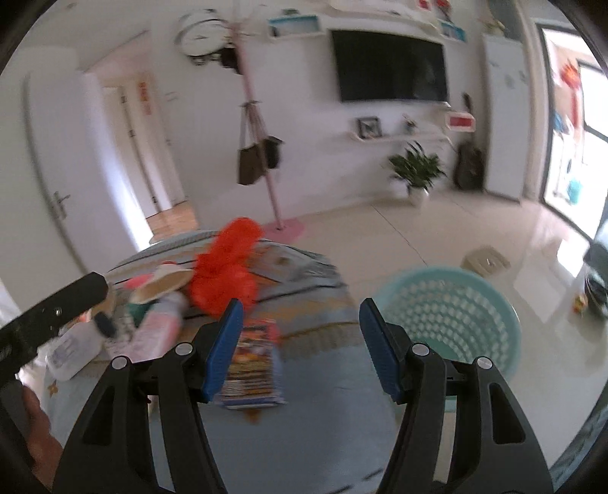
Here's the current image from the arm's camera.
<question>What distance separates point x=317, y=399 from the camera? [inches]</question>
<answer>6.9 inches</answer>
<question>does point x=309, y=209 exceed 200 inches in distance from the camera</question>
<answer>no</answer>
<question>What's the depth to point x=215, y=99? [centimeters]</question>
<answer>136.6 centimeters</answer>
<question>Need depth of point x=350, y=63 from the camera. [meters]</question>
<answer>1.304 meters</answer>
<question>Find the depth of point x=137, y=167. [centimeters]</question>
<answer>253.6 centimeters</answer>
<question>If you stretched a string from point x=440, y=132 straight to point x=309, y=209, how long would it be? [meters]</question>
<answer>1.452 meters</answer>
